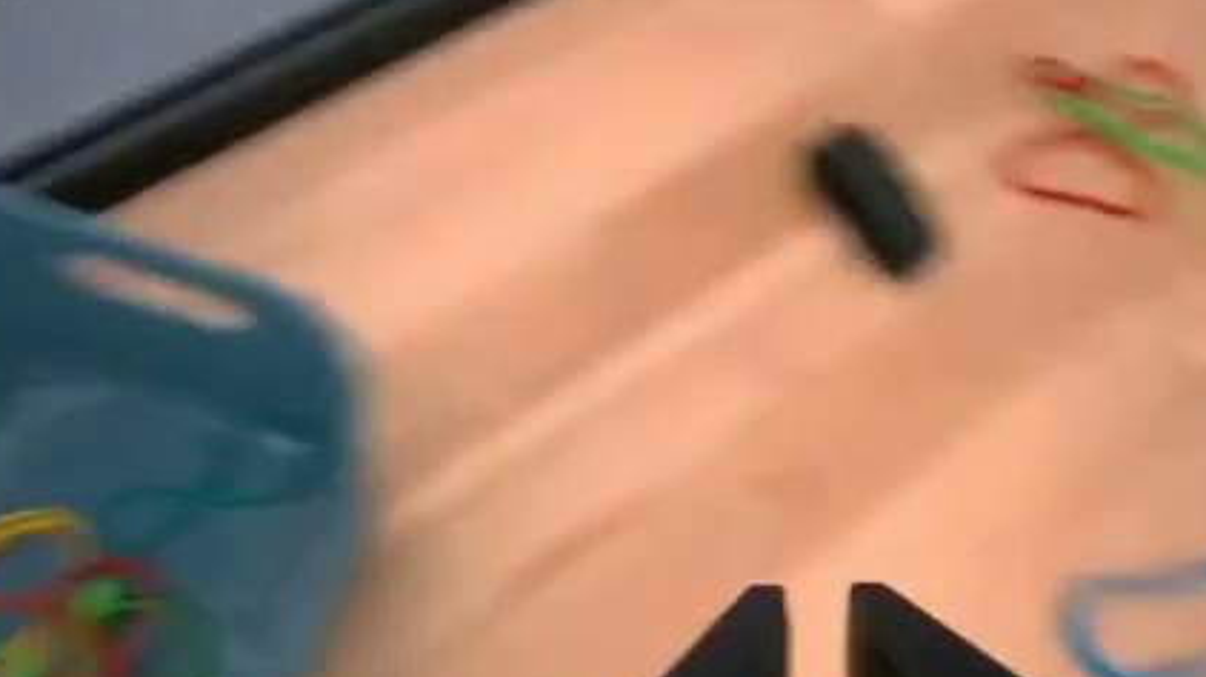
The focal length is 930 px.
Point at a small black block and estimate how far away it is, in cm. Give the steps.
Pixel: (867, 198)
Edges: (826, 136), (926, 264)
Apparent size = √((926 - 826)² + (264 - 136)²) = 162 px
Physical size ≈ 5.8 cm
Depth = focal length · physical size / apparent size = 930 · 5.8 / 162 = 33.3 cm
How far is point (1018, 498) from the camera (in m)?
0.305
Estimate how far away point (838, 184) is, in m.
0.330
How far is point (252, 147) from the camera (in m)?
0.323
